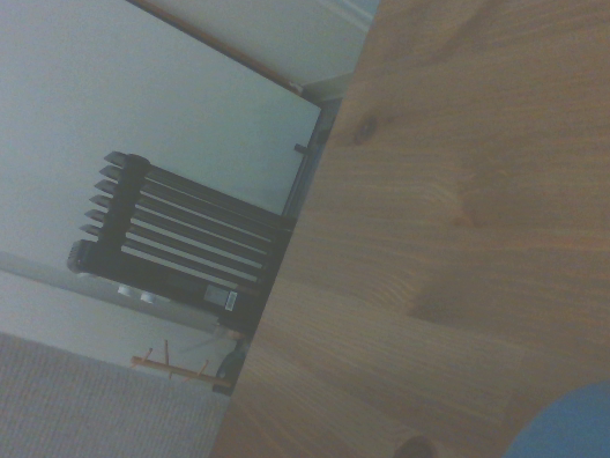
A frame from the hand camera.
> Depth reading at the point at x=185, y=253 (m)?
~1.74 m
> From the viewpoint of this shot, is the point at x=607, y=369 under 0.4 m away? Return a boolean.
true
> What's the range from the camera to the point at x=113, y=295 (m)?
~2.02 m
